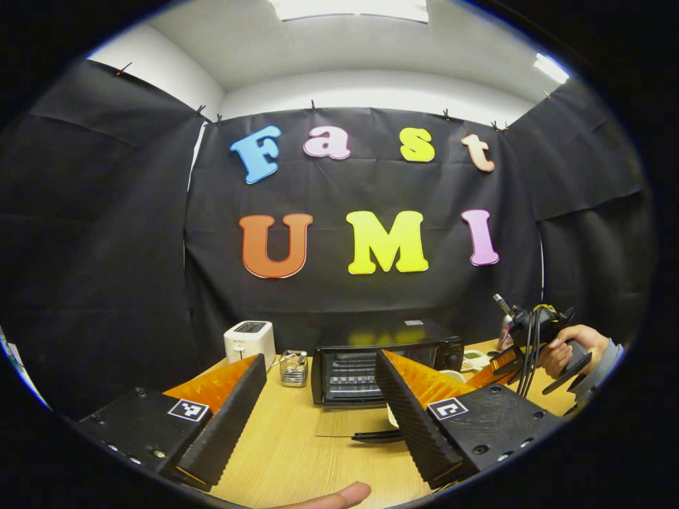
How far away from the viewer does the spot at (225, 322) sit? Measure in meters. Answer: roughly 0.887 meters
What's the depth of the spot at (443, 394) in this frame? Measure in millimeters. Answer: roughly 80 millimeters
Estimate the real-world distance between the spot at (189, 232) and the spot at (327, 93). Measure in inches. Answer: roughly 50.9 inches
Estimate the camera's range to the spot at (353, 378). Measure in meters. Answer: roughly 0.518 meters
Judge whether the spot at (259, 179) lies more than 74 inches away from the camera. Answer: no
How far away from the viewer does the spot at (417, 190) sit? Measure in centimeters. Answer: roughly 101.9 centimeters
